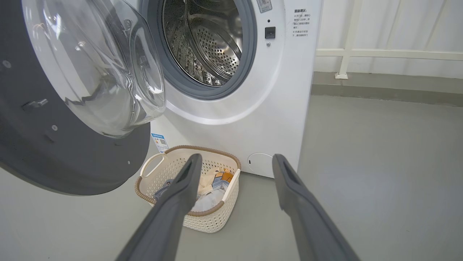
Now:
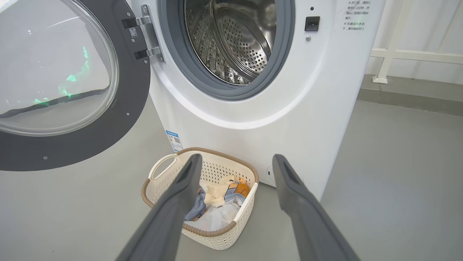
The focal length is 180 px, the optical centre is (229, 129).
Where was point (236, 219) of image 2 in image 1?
[223, 199]
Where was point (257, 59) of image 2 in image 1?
[231, 63]
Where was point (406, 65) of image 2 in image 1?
[362, 62]
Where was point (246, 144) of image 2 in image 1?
[227, 138]
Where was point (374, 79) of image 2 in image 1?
[336, 76]
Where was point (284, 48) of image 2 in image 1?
[250, 53]
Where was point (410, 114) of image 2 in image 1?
[368, 103]
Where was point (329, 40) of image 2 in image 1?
[284, 45]
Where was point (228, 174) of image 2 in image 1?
[214, 166]
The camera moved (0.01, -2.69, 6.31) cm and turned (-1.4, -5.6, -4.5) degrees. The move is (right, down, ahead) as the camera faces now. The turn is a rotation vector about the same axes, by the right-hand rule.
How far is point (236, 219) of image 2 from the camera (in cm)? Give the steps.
Match in image 1: (223, 199)
Lens distortion: small
Without the rotation = (223, 199) rotated by (1.4, 5.6, 4.5) degrees = (235, 194)
Parallax in y = 194 - 219 = -25 px
Pixels from centre = 194 - 129 = 65 px
Depth = (focal length * move down - pixels from centre * move ahead) / parallax = (180 * (-2.69) - 65 * 6.31) / (-25) = (-484.2 - 410.15) / (-25) = -894.35 / (-25) = 35.8 cm
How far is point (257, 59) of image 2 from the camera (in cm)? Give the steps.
Match in image 1: (231, 63)
Lens distortion: small
Without the rotation = (231, 63) rotated by (1.4, 5.6, 4.5) degrees = (254, 59)
Parallax in x = 254 - 257 = -3 px, too small to triangulate
Depth by eye ≈ 69.7 cm
